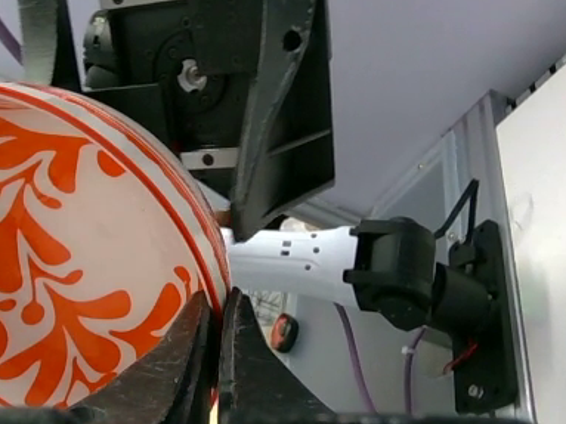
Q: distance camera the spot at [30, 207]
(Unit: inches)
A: 6.7 in
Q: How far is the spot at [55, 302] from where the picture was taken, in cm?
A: 17.6 cm
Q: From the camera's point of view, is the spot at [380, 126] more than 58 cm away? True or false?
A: true
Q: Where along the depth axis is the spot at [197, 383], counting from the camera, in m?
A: 0.085 m
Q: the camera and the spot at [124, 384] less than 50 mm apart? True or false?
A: false
